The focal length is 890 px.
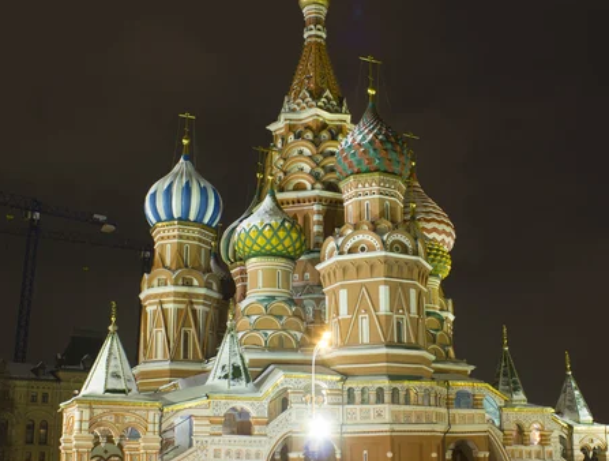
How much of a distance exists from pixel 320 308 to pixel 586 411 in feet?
47.8

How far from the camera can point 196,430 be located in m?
34.6

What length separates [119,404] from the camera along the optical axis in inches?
1300

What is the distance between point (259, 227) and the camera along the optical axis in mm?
43428

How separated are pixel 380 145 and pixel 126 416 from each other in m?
16.3

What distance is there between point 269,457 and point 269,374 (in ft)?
13.0

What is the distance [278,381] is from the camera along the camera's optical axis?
35.9 m

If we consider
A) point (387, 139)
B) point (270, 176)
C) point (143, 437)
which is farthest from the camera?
point (270, 176)

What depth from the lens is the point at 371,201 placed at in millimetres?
40148

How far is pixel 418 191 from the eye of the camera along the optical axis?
51.6 m

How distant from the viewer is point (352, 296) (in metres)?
38.7

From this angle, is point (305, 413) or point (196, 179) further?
point (196, 179)

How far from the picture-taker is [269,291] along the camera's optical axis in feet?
141

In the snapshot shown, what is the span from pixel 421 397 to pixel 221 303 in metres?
15.3

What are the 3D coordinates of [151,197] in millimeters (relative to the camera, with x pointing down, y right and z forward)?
(-1774, -8105, 47764)

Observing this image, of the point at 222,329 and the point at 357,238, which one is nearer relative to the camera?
the point at 357,238

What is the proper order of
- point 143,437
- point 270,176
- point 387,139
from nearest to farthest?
point 143,437 < point 387,139 < point 270,176

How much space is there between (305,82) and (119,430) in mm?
24735

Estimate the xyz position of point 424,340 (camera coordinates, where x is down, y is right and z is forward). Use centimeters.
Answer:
(484, 529, 3926)

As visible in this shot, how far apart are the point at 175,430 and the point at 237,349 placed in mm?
4074

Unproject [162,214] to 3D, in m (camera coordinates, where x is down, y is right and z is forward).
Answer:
(-0.82, -7.43, 47.15)

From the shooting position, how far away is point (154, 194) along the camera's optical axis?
4760cm

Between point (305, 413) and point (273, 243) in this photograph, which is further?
point (273, 243)
